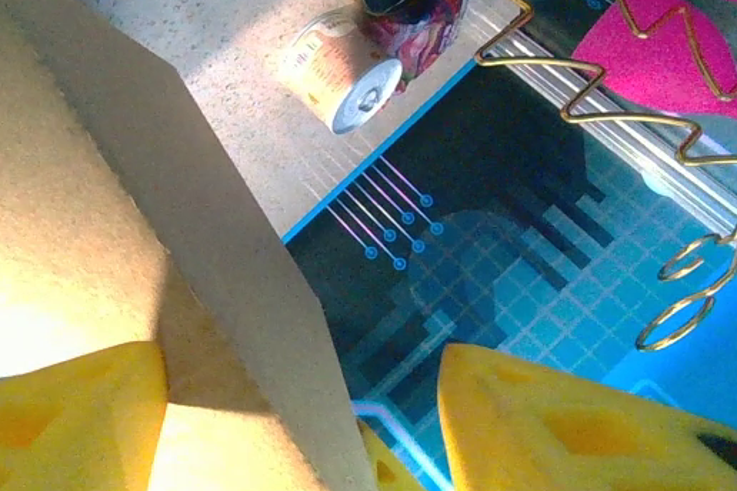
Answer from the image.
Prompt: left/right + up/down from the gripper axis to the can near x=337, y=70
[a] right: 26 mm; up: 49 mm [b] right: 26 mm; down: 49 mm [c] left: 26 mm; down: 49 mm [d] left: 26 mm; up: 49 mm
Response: [b] right: 26 mm; down: 49 mm

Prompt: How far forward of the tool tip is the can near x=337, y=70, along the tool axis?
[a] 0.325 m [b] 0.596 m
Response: [a] 0.325 m

